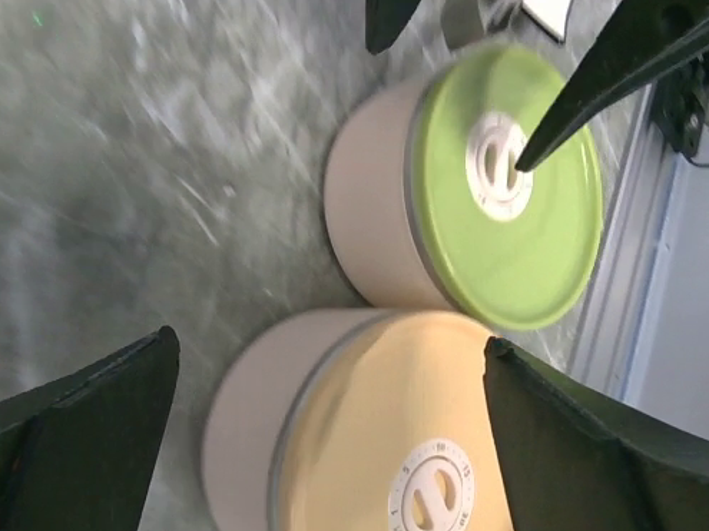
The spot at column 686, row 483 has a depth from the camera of six centimetres.
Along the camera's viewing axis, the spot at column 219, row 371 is twenty-two centimetres out.
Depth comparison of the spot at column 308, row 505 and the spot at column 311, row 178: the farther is the spot at column 311, row 178.
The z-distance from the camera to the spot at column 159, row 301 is twenty-one centimetres.
